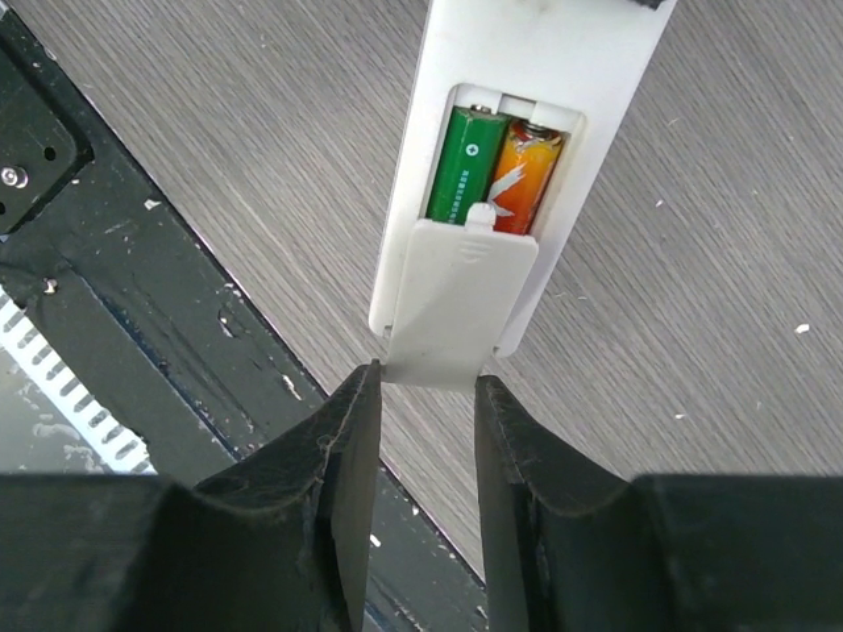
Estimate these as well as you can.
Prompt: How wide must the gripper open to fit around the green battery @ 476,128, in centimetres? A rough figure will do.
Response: About 1 centimetre

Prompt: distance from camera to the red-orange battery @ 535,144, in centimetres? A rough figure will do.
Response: About 10 centimetres

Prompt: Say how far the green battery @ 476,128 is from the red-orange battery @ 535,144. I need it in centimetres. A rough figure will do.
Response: About 1 centimetre

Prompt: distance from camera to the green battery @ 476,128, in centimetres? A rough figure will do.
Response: About 10 centimetres

